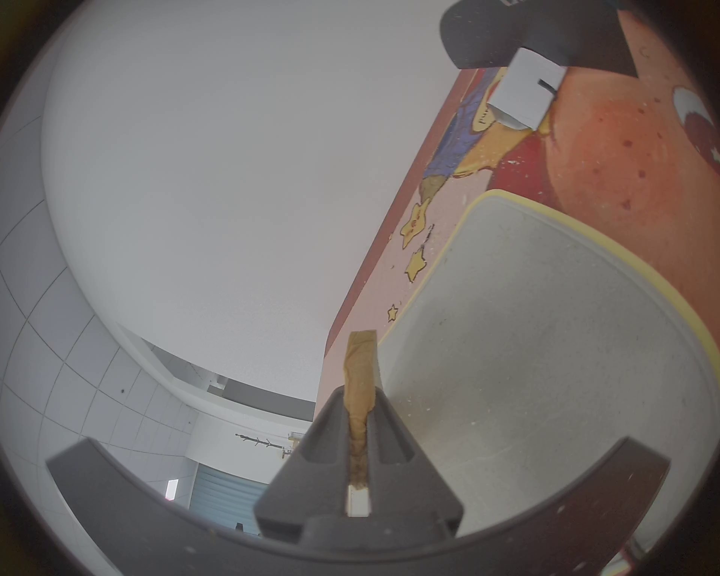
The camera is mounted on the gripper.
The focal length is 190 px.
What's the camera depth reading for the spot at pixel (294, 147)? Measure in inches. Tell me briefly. 11.8in.
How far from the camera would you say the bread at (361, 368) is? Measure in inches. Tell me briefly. Approximately 3.0in.
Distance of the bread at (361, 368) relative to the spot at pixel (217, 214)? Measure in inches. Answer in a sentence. I get 20.0in.
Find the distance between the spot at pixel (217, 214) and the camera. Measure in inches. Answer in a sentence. The spot at pixel (217, 214) sits about 15.2in away.
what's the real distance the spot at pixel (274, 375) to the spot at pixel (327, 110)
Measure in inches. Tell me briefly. roughly 44.9in
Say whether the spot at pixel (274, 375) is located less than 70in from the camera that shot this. Yes
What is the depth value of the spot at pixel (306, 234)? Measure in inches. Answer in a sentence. Its depth is about 16.5in.
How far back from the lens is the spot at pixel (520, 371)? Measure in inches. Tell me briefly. About 2.4in from the camera.
